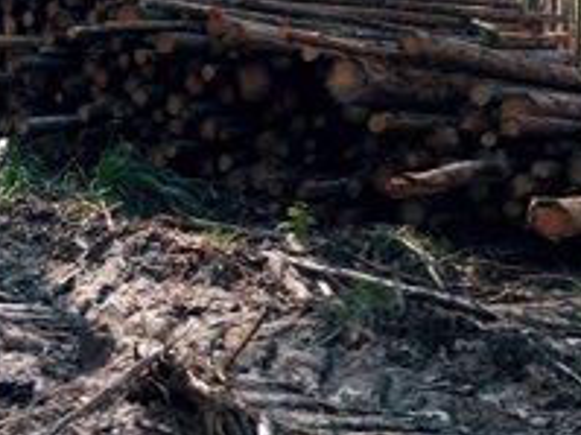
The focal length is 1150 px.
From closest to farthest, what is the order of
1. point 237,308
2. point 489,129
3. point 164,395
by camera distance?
point 164,395, point 237,308, point 489,129

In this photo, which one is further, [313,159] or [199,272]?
[313,159]

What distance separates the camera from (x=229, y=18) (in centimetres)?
681

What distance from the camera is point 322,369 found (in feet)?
16.4

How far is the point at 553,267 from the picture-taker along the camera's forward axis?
650 centimetres

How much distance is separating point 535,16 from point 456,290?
4.78 meters

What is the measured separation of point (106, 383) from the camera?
4420 millimetres

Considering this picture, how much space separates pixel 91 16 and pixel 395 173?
2.37m

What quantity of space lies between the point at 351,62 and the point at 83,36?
194 cm

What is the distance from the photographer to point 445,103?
22.6ft

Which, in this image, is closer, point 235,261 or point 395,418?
point 395,418

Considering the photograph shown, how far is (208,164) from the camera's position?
296 inches

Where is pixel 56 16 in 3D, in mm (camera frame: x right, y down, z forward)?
(-1622, -1412, 7870)

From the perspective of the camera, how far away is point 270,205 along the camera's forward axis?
7210 millimetres

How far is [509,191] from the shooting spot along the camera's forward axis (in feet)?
21.7

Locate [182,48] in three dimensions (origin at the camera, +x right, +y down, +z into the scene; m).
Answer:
(-0.67, -1.05, 7.11)

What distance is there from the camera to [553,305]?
19.0 ft

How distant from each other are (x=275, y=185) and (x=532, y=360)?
2458 millimetres

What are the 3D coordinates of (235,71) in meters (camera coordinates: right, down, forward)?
(-0.35, -0.91, 7.17)

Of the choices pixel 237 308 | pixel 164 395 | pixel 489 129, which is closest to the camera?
pixel 164 395

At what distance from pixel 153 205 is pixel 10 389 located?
2.79m

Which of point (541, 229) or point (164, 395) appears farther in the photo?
point (541, 229)

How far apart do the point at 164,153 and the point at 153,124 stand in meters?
0.31
